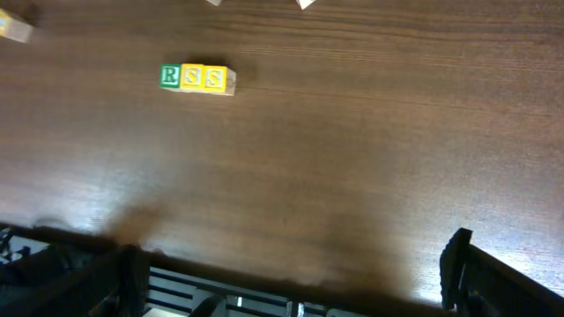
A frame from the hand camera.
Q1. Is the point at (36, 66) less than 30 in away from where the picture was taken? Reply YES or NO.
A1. YES

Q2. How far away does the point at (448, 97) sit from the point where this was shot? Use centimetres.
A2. About 31.9 cm

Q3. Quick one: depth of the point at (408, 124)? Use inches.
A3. About 13.0 in

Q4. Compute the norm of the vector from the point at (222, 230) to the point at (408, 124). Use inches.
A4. About 10.7 in

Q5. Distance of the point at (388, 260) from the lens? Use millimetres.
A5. About 344 mm

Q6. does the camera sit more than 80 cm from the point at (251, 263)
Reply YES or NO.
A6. NO

